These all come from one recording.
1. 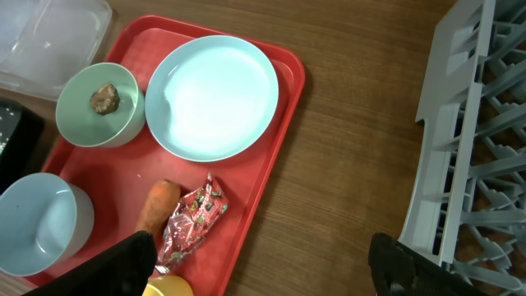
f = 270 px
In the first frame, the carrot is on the left.
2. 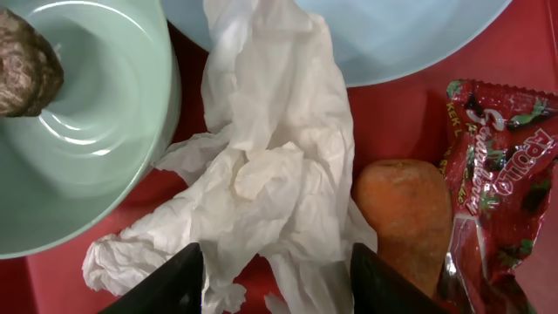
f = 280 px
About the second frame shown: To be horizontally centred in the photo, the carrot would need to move left.
